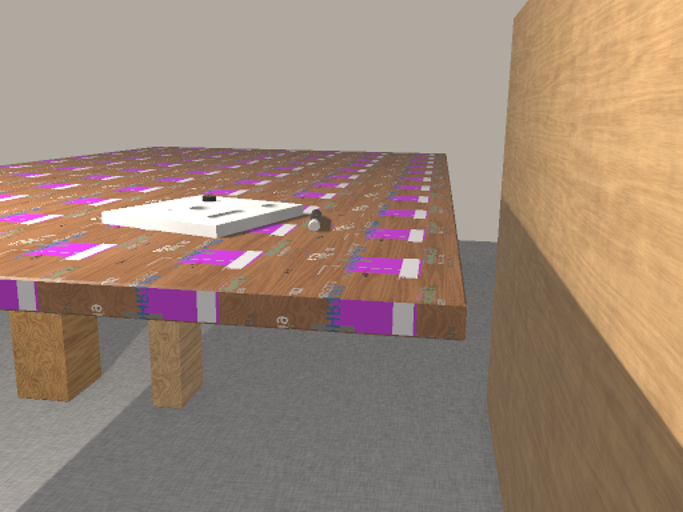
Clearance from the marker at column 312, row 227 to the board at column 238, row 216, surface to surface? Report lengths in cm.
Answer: 1.9 centimeters
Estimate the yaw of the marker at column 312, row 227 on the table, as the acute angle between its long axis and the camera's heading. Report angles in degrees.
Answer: 1°
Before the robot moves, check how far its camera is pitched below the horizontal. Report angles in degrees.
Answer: 13°
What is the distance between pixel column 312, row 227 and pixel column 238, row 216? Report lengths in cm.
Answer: 9.1 centimeters
